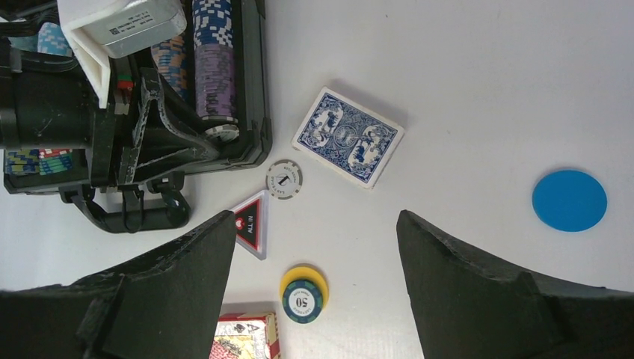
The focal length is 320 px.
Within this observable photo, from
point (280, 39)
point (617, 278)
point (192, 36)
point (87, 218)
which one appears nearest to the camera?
point (617, 278)

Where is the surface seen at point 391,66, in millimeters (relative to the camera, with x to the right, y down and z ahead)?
(69, -110, 311)

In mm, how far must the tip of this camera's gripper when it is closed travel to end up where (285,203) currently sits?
186

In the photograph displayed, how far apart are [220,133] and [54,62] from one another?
13.1 cm

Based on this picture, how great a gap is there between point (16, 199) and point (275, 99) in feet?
1.351

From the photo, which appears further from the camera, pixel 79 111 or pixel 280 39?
pixel 280 39

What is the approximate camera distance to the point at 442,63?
29.7 cm

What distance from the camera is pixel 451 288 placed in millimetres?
90

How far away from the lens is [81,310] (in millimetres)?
52

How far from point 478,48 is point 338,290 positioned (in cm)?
25.9

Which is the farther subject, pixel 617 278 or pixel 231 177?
pixel 231 177

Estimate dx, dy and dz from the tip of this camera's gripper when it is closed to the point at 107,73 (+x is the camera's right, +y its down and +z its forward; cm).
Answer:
(-11.1, -7.3, 2.0)

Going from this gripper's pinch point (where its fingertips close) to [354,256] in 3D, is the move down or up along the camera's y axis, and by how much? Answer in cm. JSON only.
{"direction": "down", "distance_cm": 5.6}

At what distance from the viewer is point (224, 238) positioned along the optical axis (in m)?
0.131

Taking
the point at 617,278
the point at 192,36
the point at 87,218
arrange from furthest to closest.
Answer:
the point at 87,218, the point at 192,36, the point at 617,278

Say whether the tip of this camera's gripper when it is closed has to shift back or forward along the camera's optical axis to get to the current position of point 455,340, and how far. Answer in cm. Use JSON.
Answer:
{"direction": "back", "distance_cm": 6.2}

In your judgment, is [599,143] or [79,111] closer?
[79,111]

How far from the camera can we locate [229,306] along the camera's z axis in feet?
1.122

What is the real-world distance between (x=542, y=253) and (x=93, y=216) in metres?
0.458

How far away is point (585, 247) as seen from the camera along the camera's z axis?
254mm

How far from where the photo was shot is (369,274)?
0.302 metres

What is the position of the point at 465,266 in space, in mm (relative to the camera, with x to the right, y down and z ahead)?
(38, 23, 84)

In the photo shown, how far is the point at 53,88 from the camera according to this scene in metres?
0.180

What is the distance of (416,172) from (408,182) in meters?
0.011

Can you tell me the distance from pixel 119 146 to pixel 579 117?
1.157 ft

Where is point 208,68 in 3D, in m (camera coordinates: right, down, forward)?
(-0.101, -0.101, 0.291)

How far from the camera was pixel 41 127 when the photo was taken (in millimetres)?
182
